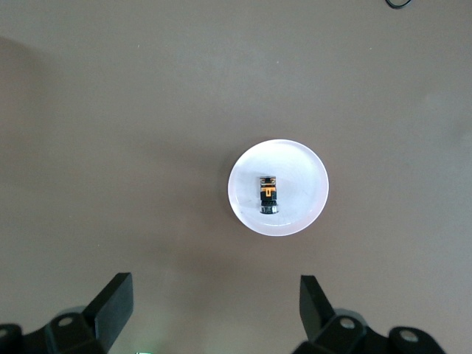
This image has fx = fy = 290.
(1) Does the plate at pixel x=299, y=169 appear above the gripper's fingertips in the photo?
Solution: yes
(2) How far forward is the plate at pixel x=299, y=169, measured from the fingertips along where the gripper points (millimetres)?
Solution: 372
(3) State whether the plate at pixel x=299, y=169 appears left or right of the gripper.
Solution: right
